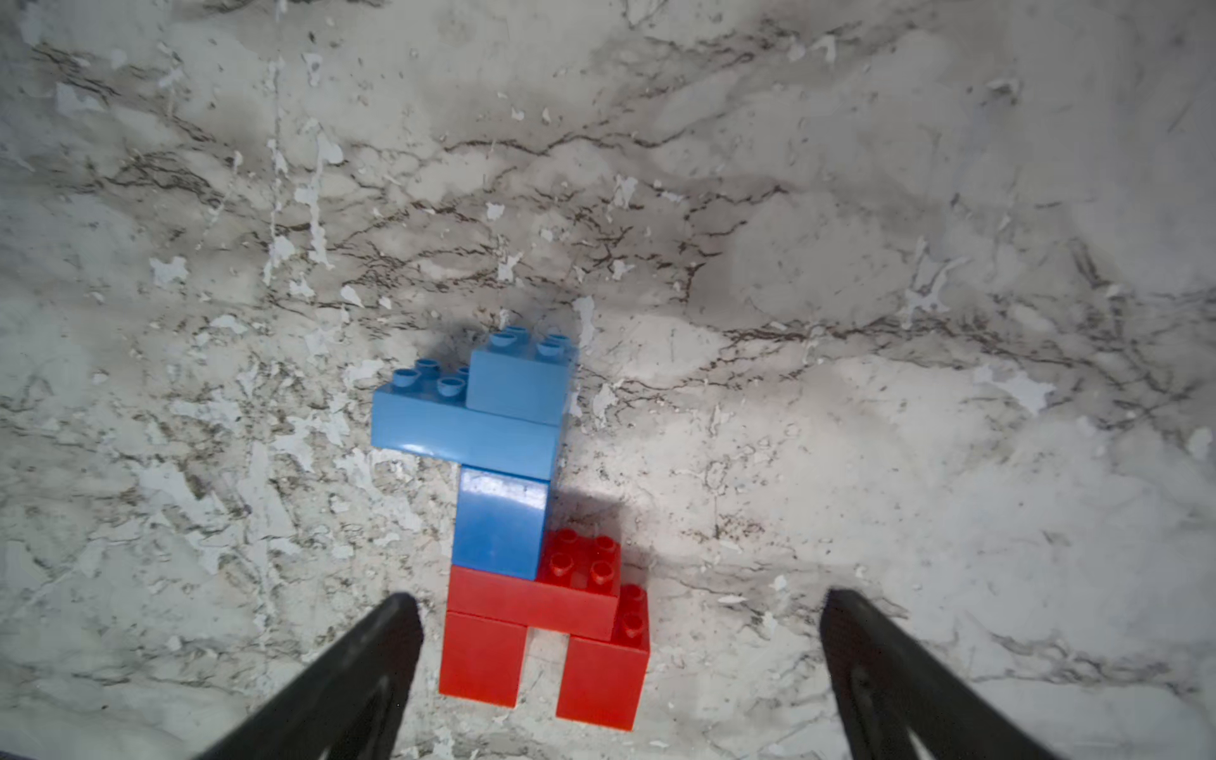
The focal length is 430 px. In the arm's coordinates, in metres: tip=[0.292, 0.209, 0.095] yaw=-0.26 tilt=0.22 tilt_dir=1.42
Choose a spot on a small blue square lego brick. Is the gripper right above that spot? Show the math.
Small blue square lego brick: at (521, 373)
Where the gripper would land: (618, 455)
Error right in the picture ≈ -0.032 m
Error up in the picture ≈ 0.040 m
Picture right, in the arm's axes = (cos(yaw), sin(yaw)) = (cos(-0.26), sin(-0.26)) = (0.966, -0.257)
Picture up, in the arm's axes = (-sin(yaw), cos(yaw)) = (0.257, 0.966)
Move = error right · picture right + error up · picture up = -0.032 · (0.966, -0.257) + 0.040 · (0.257, 0.966) = (-0.021, 0.047) m
New position = tip + move = (0.292, 0.209) + (-0.021, 0.047) = (0.271, 0.256) m
Distance to move = √((-0.021)² + 0.047²) = 0.051 m
Lined up (within 0.02 m)? 0.051 ≥ 0.02, so no
